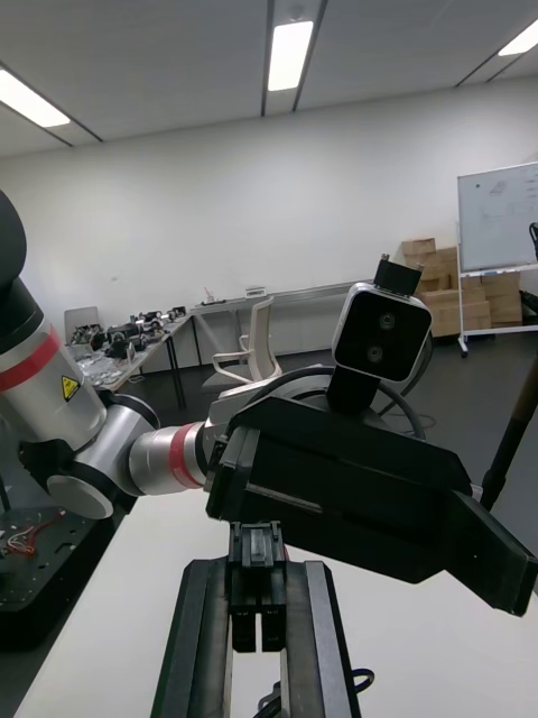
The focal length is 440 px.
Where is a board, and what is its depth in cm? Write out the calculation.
Location: (495, 218)
Edges: (497, 170), (501, 267)
Size in the image = √((501 - 497)² + (267 - 170)²) = 97 px
True size ≈ 85.7 cm
Distance from the camera = focal length · true size / size in the image = 440 · 85.7 / 97 = 388.7 cm
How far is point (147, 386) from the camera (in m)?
4.608
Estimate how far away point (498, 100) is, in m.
4.447
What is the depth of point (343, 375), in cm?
24.5
